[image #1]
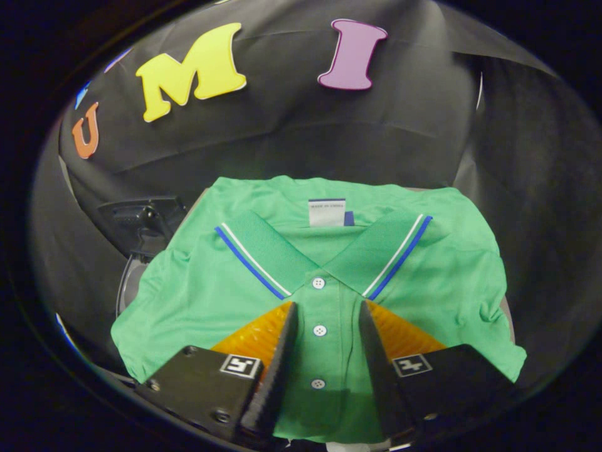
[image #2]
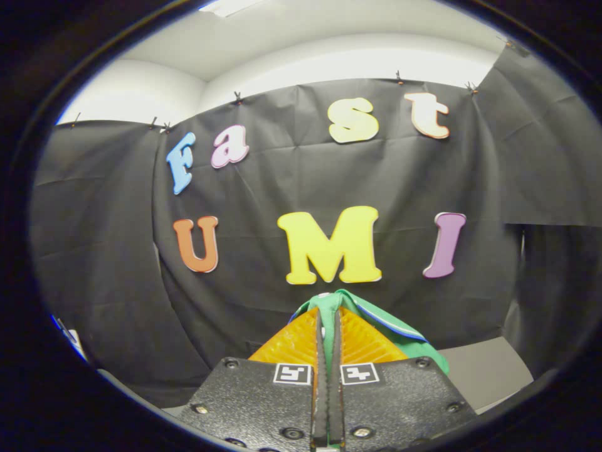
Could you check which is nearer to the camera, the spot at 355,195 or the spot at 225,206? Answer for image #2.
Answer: The spot at 355,195.
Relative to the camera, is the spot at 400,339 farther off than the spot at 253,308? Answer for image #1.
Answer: No.
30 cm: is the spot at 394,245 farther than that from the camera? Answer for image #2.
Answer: Yes.
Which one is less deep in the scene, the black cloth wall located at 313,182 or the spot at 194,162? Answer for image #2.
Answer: The black cloth wall located at 313,182.
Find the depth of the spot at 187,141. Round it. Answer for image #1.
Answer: Approx. 51 cm.
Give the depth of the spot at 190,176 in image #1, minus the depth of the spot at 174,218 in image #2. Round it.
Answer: -29 cm.
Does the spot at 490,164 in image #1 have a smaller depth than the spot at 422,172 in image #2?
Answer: Yes.
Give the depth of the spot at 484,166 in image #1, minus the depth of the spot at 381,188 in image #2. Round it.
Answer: -30 cm.
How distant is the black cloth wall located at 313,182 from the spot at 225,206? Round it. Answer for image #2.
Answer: Approx. 39 cm.
